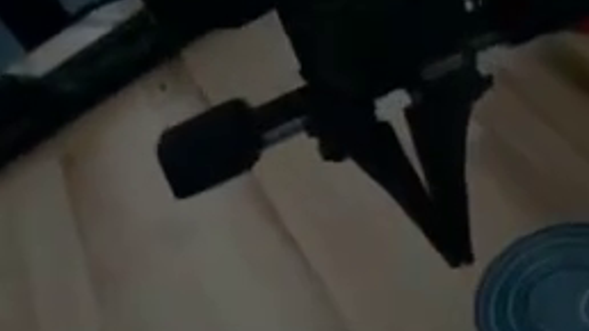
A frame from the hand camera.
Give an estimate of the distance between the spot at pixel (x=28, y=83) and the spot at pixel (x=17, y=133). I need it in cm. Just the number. 4.6
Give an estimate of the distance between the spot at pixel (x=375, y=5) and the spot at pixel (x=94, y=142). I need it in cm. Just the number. 42.9
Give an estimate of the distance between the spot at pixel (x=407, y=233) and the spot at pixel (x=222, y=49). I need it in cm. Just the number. 30.5
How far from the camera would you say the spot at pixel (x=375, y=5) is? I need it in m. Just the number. 0.275
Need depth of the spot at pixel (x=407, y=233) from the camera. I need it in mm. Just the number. 425
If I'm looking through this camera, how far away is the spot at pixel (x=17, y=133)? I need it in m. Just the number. 0.685
